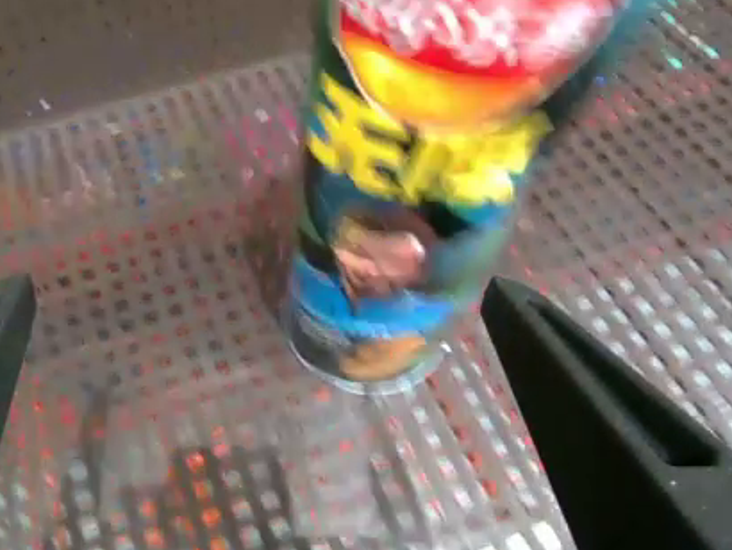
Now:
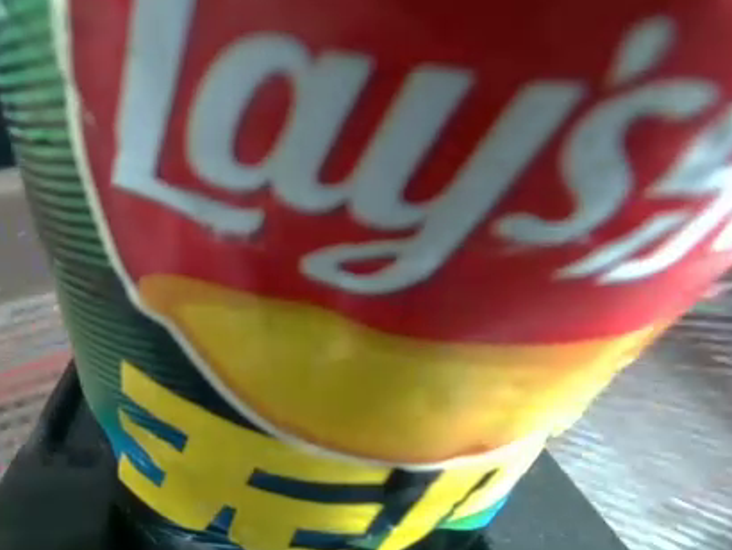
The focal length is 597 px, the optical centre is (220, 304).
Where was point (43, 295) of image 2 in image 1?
[122, 95]
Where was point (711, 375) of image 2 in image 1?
out of view
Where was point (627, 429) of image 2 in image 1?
out of view
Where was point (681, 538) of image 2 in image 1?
out of view
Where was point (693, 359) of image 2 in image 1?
out of view
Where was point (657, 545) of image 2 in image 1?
out of view
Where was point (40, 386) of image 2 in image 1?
[119, 193]
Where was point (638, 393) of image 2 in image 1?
out of view
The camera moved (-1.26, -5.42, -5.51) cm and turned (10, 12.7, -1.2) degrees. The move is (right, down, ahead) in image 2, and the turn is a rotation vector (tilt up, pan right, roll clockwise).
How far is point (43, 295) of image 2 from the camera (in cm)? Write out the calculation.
Same point in image 1: (122, 95)
Lens distortion: small
With the camera's turn undone = (122, 95) rotated by (-10, -12.7, 1.2) degrees = (-10, 194)
Parallax in y = 194 - 295 = -101 px
Pixels from centre = 194 - 304 = -110 px
Depth = (focal length · move down - pixels from centre · move ahead) / parallax = (597 · (-5.42) - (-110) · (-5.51)) / (-101) = (-3235.74 - 606.1) / (-101) = -3841.84 / (-101) = 38.0 cm
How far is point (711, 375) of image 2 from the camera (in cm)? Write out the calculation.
Same point in image 1: out of view, so can't triangulate
Depth by eye ≈ 39.8 cm
